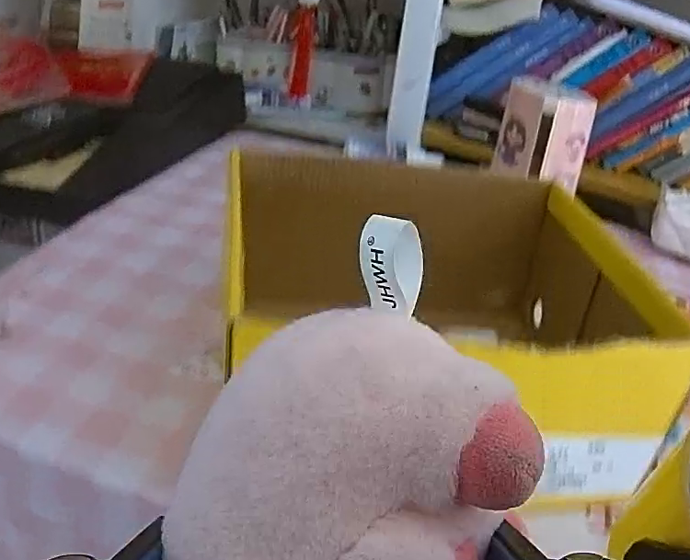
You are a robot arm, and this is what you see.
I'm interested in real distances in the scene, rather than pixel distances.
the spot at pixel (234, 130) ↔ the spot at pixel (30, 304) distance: 50.8 centimeters
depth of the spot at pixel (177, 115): 75.1 centimeters
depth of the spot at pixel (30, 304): 45.7 centimeters
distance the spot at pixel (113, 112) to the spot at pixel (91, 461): 49.8 centimeters
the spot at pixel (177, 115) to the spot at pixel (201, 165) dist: 7.6 centimeters
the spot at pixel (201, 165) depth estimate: 72.8 centimeters
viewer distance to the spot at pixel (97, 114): 70.0 centimeters
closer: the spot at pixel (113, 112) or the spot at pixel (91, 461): the spot at pixel (91, 461)
